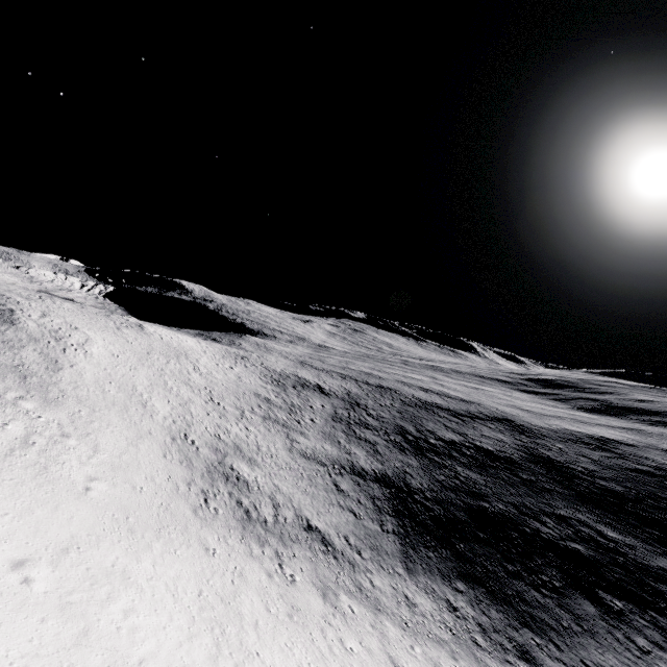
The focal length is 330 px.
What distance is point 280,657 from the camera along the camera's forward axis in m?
16.6

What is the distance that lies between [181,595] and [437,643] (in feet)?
56.5

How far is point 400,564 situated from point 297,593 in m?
11.8

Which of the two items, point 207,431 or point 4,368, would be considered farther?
point 207,431

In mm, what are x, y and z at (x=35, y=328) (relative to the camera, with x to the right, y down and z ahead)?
(-31896, -503, 35750)

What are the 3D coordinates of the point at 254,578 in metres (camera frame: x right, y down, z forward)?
(-5.19, 16.20, 22.02)

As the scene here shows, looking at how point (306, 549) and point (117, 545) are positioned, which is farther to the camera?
point (306, 549)

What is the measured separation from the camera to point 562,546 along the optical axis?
114 feet

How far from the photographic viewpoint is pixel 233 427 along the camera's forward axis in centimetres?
4069

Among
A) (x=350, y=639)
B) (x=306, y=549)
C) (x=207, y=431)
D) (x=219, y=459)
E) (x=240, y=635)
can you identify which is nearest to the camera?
(x=240, y=635)

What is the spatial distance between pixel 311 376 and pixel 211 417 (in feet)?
127

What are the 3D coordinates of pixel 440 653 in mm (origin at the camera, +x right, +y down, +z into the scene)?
(6902, 20705, 21547)

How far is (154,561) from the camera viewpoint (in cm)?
1905

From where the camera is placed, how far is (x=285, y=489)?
33750mm

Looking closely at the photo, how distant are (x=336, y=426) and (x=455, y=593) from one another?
28.0 m

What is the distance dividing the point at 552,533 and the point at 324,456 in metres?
26.8

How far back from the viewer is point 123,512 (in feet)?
70.3

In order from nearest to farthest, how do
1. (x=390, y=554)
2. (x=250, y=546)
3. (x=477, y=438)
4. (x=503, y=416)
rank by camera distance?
(x=250, y=546) < (x=390, y=554) < (x=477, y=438) < (x=503, y=416)

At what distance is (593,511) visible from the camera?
4166cm

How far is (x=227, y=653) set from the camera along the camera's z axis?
15305 millimetres

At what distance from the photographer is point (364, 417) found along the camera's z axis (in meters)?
60.4

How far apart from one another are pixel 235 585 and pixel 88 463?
43.9 feet

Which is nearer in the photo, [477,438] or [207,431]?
[207,431]
